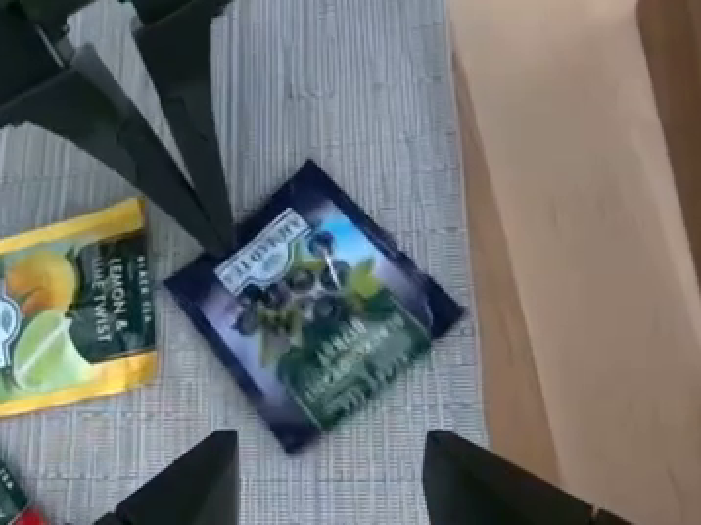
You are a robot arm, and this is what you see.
<question>Is the dark blackcurrant sachet located at <320, 312> too wide to fit in the gripper, which opens to 10 centimeters?</question>
<answer>No</answer>
<question>With respect to the yellow lemon-lime sachet located at <49, 285>, what is the relative position of the dark blackcurrant sachet located at <320, 312> along the camera's left/right, up/down and forward/back axes? Measure in centimetres.</question>
<answer>right 9.3; down 1.1; back 2.3</answer>
